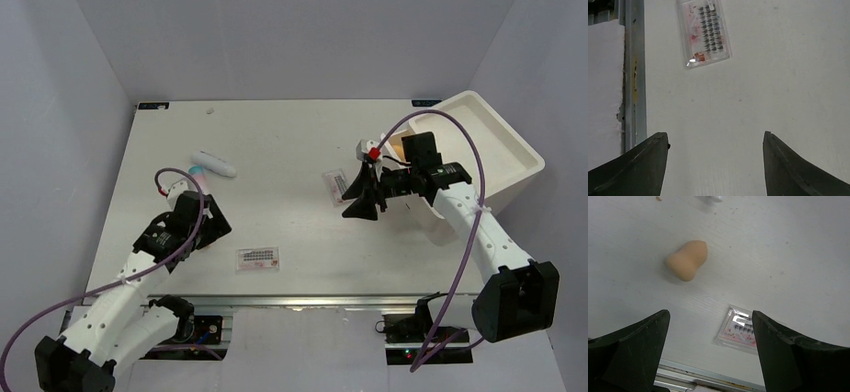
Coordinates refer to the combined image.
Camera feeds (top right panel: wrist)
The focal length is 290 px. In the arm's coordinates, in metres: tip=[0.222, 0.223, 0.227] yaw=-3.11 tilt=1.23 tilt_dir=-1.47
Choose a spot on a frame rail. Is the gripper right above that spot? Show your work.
Frame rail: pixel (632, 38)
Where the gripper would land: (754, 179)
Error right in the picture ≈ -0.188 m
Error up in the picture ≈ 0.221 m
Picture right, in the arm's axes = (cos(yaw), sin(yaw)) = (cos(-3.11), sin(-3.11)) = (-1.000, -0.032)
Picture up, in the arm's axes = (-sin(yaw), cos(yaw)) = (0.032, -1.000)
Move = error right × picture right + error up × picture up = -0.188 × (-1.000, -0.032) + 0.221 × (0.032, -1.000) = (0.195, -0.215) m
Goal = tip + move = (0.222, 0.223) + (0.195, -0.215) = (0.417, 0.008) m
Distance to move = √(0.195² + (-0.215)²) = 0.290 m
Lined up (within 0.02 m)? 0.290 ≥ 0.02, so no
